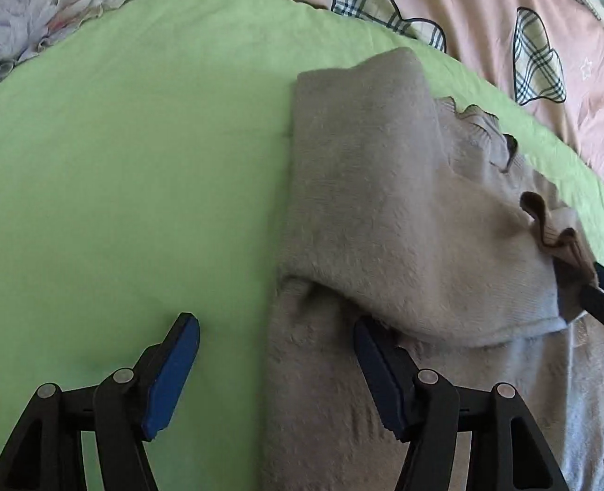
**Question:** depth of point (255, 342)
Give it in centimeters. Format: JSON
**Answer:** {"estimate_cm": 11.2}

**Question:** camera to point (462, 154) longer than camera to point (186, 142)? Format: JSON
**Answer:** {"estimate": true}

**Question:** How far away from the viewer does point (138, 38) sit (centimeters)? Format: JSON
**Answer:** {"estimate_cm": 18.7}

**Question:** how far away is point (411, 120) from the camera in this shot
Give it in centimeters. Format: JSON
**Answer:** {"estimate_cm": 13.1}

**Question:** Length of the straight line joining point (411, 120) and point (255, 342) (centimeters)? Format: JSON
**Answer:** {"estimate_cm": 12.9}

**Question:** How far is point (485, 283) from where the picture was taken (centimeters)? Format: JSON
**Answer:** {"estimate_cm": 11.7}

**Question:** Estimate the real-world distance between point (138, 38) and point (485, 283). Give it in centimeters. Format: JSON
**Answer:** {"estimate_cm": 32.9}

